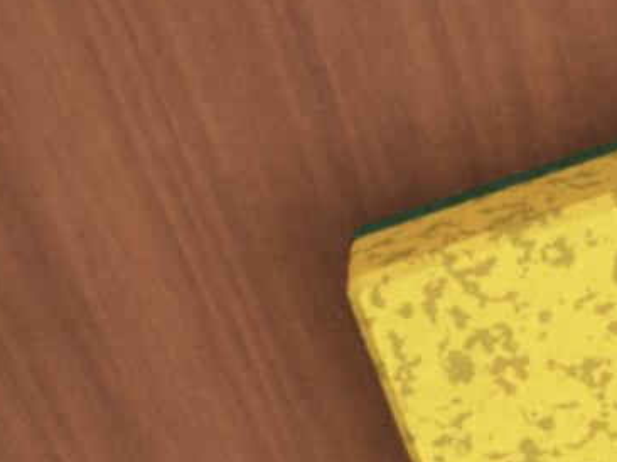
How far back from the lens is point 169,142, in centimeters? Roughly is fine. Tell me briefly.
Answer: The camera sees point 169,142 at a depth of 16 centimeters.
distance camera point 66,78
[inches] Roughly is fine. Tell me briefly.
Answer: From the lens, point 66,78 is about 6 inches away.
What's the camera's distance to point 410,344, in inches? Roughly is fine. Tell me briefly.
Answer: Seen from the camera, point 410,344 lies at a depth of 6 inches.
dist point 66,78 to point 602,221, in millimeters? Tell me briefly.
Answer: Point 66,78 and point 602,221 are 100 millimeters apart.
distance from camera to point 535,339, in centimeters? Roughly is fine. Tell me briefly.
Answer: Point 535,339 has a depth from the camera of 14 centimeters.
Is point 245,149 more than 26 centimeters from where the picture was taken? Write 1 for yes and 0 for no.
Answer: 0
